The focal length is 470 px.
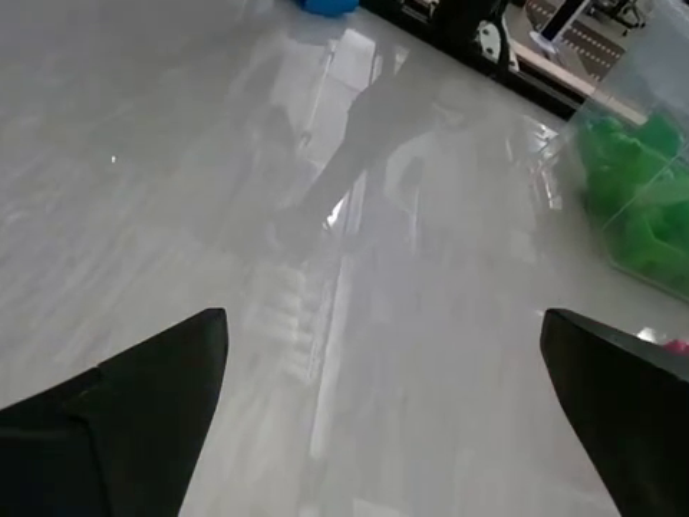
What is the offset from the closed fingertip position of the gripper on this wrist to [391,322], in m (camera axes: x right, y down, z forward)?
(0.016, 0.016, 0.145)

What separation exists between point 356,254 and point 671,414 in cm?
20.9

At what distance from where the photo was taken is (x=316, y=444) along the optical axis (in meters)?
0.20

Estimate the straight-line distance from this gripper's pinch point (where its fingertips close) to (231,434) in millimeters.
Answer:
103

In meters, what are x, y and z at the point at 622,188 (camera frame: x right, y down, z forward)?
(0.240, -0.060, 0.404)

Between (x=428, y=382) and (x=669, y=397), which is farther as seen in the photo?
(x=428, y=382)

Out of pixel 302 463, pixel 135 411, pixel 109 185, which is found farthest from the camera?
pixel 109 185

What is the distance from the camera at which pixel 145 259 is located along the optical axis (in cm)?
21.3

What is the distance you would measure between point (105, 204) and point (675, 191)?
0.40 m

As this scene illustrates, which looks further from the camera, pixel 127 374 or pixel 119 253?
pixel 119 253

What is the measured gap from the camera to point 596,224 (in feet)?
1.38

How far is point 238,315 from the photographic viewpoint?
21.6 cm

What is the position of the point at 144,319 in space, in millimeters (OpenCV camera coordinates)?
(-85, 26, 196)

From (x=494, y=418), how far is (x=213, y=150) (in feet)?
0.72

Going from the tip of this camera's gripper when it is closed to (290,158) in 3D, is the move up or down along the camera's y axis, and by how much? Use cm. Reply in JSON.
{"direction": "up", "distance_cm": 8.4}

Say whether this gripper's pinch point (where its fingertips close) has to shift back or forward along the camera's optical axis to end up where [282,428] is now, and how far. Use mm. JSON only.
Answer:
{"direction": "forward", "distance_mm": 83}

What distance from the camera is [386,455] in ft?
0.67

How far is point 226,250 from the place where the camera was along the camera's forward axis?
0.24 meters

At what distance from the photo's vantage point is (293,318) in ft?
0.75

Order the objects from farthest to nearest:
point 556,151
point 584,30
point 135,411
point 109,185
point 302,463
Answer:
point 584,30 > point 556,151 > point 109,185 > point 302,463 > point 135,411

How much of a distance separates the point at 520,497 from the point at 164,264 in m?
0.20

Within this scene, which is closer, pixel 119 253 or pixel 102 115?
pixel 119 253

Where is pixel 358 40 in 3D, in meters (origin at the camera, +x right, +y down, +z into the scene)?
(0.013, -0.215, 0.460)

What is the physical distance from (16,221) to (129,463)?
0.18 m

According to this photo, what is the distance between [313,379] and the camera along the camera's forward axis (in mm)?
212

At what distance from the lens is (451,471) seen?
8.40 inches

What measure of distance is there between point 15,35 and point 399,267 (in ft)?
0.87
